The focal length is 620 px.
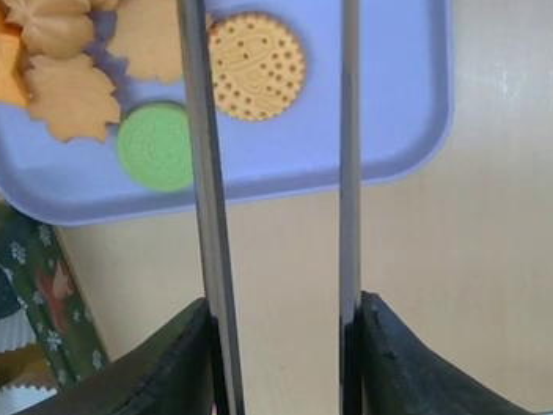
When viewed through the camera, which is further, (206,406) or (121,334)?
(121,334)

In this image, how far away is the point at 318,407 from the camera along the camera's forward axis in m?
0.385

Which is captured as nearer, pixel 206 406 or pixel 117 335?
pixel 206 406

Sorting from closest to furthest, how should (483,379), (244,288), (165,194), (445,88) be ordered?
(445,88)
(165,194)
(244,288)
(483,379)

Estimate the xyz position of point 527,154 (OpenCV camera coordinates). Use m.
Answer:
(0.126, -0.026, 0.307)

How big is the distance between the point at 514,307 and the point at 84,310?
243 mm

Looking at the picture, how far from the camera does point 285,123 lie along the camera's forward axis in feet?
0.975

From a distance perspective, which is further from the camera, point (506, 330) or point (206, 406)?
point (506, 330)

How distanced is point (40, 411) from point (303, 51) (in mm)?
224

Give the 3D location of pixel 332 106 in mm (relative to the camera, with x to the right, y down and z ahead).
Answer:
(26, -47, 293)

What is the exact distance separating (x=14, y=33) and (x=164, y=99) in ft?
0.219

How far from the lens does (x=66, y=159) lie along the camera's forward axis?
30.6 cm

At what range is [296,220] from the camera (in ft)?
1.065

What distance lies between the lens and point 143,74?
0.274 meters

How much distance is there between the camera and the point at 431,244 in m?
0.331

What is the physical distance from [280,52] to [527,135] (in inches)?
5.10

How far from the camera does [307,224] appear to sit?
1.066ft

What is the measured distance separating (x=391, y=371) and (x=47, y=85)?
0.756 ft

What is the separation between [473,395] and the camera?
0.277 feet

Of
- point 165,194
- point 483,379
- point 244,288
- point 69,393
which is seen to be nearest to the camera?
point 69,393

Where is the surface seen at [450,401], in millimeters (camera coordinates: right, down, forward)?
(23, 26, 82)

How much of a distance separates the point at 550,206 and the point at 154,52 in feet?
0.698

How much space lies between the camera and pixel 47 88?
27.7 cm
